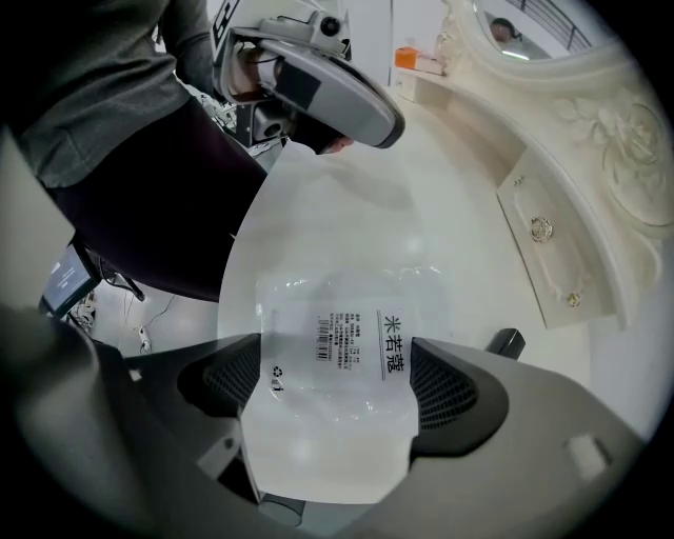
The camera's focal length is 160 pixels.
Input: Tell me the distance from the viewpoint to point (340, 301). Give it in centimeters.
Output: roughly 12.0 centimeters
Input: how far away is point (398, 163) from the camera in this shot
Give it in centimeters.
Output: roughly 17.2 centimeters
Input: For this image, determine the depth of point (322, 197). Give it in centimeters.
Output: roughly 16.7 centimeters
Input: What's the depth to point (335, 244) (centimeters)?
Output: roughly 14.0 centimeters
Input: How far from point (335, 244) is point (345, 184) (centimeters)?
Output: roughly 8.0 centimeters
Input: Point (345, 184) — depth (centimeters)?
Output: roughly 16.9 centimeters
